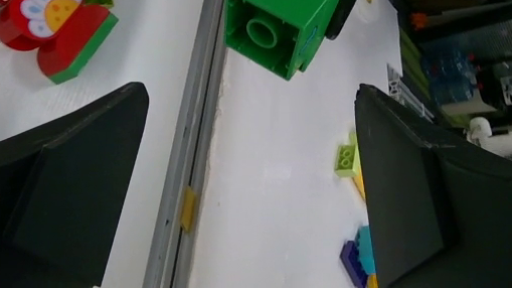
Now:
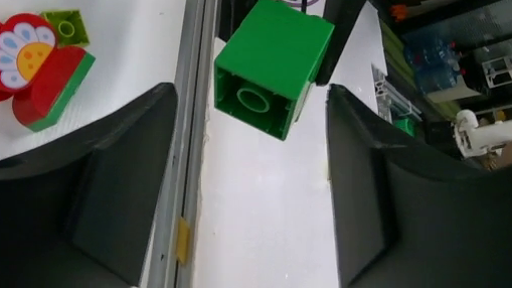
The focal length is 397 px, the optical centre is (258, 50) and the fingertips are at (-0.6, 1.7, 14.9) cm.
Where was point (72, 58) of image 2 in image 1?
[97, 17]
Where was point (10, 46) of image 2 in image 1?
out of view
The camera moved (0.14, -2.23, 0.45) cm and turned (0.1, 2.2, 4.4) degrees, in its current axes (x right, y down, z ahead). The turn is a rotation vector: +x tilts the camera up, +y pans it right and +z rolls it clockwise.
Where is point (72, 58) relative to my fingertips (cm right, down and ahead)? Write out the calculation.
Same point in image 1: (97, 17)
Lens distortion: small
With the camera's turn undone = (97, 17) rotated by (-0.1, -2.2, -4.4) degrees = (77, 30)
Parallax in y = 30 - 58 = -28 px
Pixels from centre = 30 - 50 = -20 px
Depth = (focal length · move down - pixels from centre · move ahead) / parallax = (397 · (-2.23) - (-20) · 0.45) / (-28) = (-885.31 - (-9)) / (-28) = -876.31 / (-28) = 31.3 cm
Right of the camera = (x - centre x) · depth / focal length = (72 - 258) · 31.3 / 397 = -14.7 cm
Down from the camera = (y - centre y) · depth / focal length = (58 - 50) · 31.3 / 397 = 0.6 cm
From the fingertips = (right, down, depth) - fingertips = (-14.7, 0.6, 31.3) - (-0.6, 1.7, 14.9) = (-14.1, -1.1, 16.4) cm
Between the fingers? no
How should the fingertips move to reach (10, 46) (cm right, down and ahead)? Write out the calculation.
Same point in image 1: out of view, so can't triangulate
Depth ≈ 26.9 cm
Right of the camera ≈ -17.0 cm
Down from the camera ≈ -0.3 cm
From the fingertips = (right, down, depth) - fingertips = (-17.0, -0.3, 26.9) - (-0.6, 1.7, 14.9) = (-16.4, -2.0, 12.0) cm
Between the fingers? no
